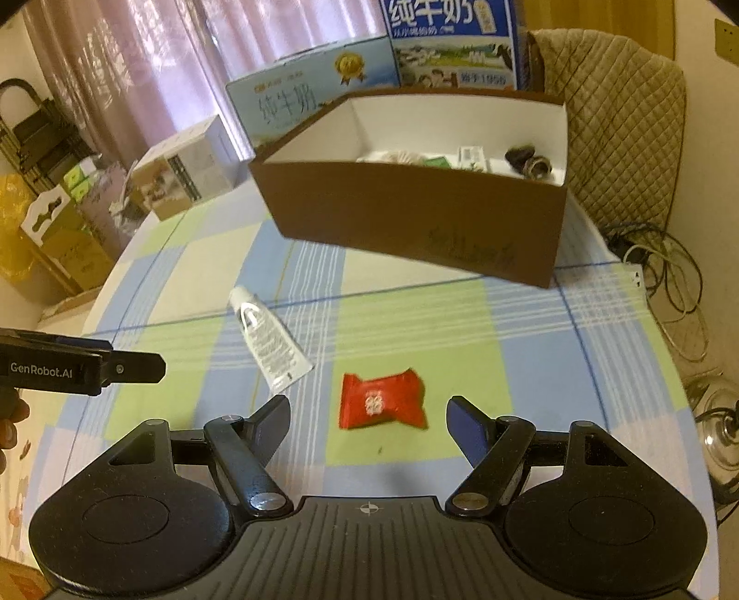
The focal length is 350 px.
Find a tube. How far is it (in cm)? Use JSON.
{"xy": [268, 339], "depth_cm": 33.4}
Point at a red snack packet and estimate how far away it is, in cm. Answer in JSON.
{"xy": [380, 400], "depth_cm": 25.3}
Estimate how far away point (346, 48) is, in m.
0.413
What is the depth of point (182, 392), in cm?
33.0
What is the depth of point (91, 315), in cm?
47.6
